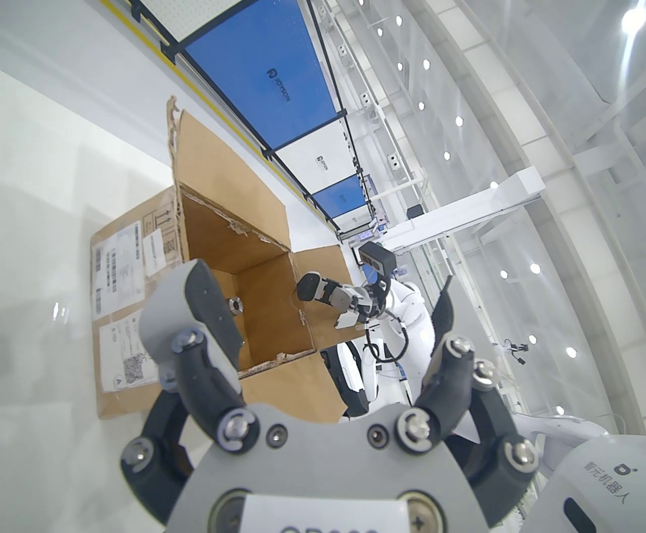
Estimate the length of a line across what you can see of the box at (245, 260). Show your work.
Actual size ≈ 42.6 cm
Opposite edges: (91, 257), (345, 262)
Size in pixels = √((345 − 91)² + (262 − 257)²) = 254 px
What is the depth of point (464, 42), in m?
4.35
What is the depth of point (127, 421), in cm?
27.6
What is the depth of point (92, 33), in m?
1.12
